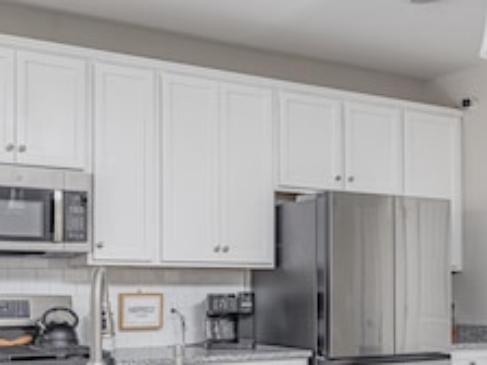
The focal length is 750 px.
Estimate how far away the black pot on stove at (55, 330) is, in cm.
378.2
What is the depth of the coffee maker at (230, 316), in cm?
438.3
